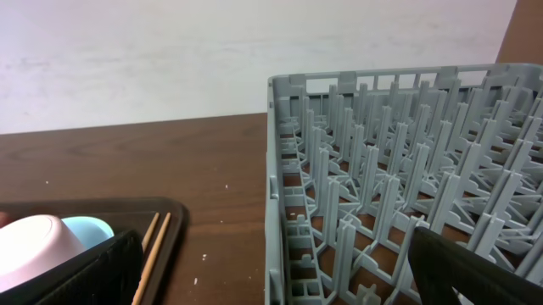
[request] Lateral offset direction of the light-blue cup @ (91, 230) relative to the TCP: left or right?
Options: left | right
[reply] left
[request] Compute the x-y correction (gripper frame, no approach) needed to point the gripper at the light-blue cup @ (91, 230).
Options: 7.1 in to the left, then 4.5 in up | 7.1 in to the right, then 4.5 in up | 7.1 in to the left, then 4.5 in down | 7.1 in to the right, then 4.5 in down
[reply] 7.1 in to the left, then 4.5 in down
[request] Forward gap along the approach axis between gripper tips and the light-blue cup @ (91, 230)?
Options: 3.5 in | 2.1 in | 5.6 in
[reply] 5.6 in
